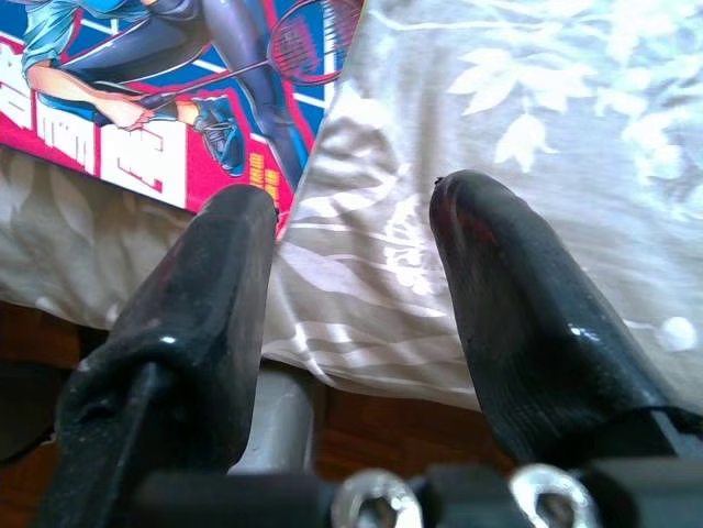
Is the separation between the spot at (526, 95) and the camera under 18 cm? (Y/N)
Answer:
N.
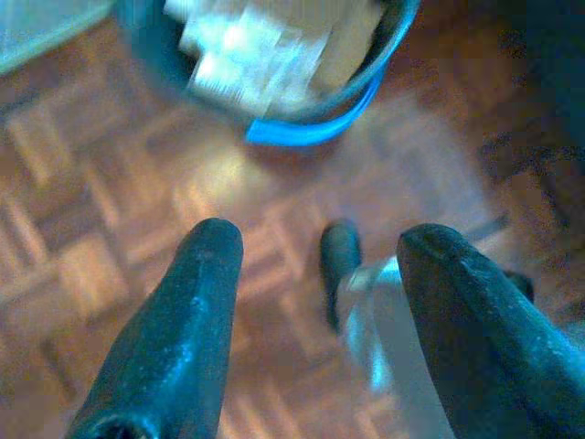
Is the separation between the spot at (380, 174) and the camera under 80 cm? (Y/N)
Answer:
Y.
